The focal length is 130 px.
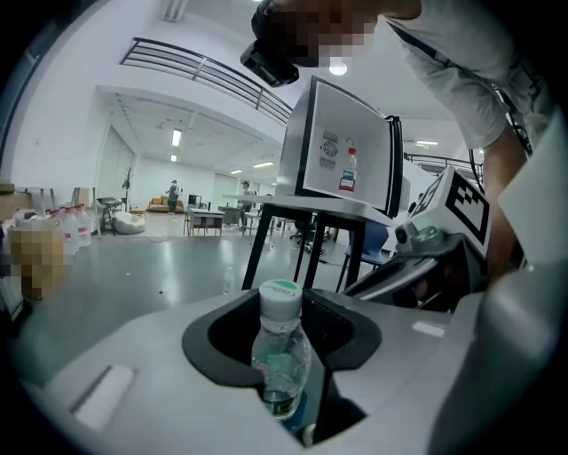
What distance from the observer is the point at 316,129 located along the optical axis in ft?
1.846

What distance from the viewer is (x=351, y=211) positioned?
5.71 inches

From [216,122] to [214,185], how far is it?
3.986 metres

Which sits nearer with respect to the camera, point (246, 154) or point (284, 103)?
point (284, 103)

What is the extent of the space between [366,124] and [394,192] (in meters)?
0.346

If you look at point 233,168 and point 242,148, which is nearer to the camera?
point 242,148

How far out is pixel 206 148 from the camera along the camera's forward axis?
3.969 m

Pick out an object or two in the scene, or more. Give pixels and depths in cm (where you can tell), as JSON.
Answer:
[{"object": "white fridge", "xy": [330, 143], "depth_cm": 57.9}, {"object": "small clear water bottle", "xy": [282, 347]}]

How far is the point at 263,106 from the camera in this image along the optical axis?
266.8 cm

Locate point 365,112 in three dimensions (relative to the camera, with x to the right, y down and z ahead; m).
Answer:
(0.361, -0.475, 0.412)

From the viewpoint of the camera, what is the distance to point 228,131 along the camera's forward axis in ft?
9.639

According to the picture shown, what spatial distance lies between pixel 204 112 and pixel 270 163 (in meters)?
3.002

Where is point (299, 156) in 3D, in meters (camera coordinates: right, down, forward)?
(0.057, -0.197, 0.366)

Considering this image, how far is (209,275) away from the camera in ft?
3.925

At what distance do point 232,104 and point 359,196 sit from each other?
116.40 inches

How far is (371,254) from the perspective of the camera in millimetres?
1172

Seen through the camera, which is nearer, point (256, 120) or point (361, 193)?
point (361, 193)

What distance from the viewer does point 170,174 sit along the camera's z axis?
4940 millimetres
